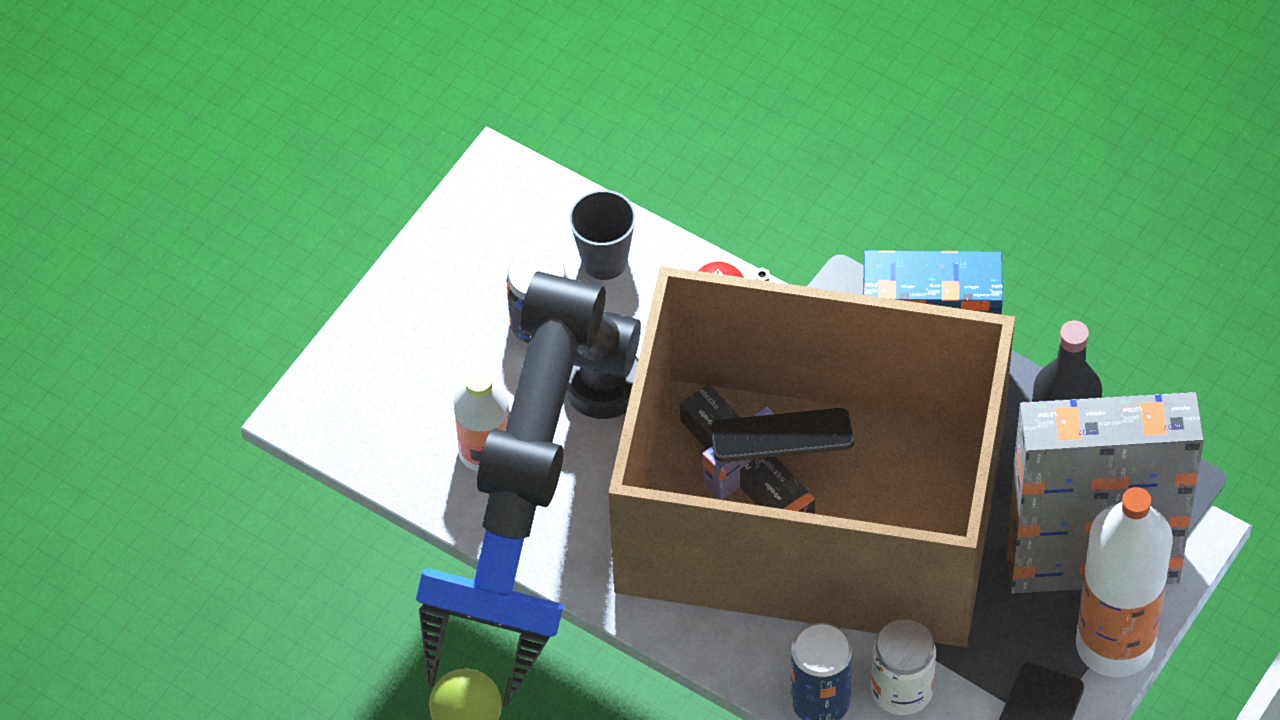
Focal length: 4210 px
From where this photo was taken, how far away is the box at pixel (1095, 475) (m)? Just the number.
4.52

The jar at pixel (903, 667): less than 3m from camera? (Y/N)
N

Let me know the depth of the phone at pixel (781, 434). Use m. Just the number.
4.73

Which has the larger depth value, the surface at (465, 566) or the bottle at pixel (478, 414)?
surface at (465, 566)

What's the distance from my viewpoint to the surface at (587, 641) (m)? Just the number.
5.50

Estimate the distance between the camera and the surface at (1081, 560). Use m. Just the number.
4.67

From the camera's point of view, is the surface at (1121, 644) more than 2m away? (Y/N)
Y

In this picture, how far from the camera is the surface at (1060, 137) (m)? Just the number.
5.92

